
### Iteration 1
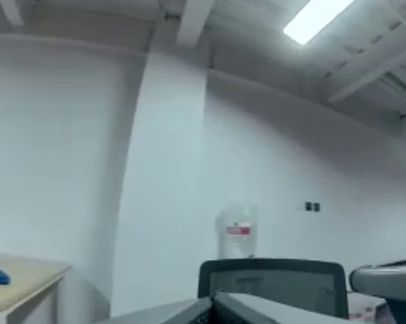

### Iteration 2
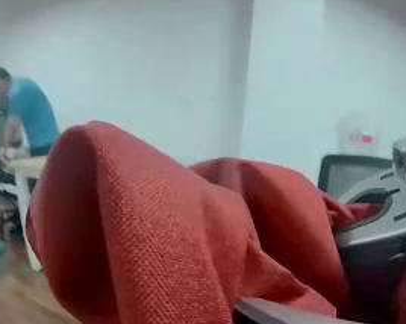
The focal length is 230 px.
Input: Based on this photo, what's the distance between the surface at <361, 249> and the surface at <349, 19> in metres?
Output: Approximately 2.1 meters
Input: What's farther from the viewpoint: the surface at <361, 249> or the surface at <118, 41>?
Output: The surface at <118, 41>
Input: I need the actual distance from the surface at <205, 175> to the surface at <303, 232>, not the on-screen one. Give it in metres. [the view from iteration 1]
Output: Approximately 1.2 meters
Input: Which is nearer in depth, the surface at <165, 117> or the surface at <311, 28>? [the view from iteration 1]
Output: The surface at <311, 28>
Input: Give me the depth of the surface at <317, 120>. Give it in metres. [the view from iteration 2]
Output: Approximately 1.7 meters
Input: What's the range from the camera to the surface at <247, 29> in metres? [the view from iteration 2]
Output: Approximately 1.7 meters
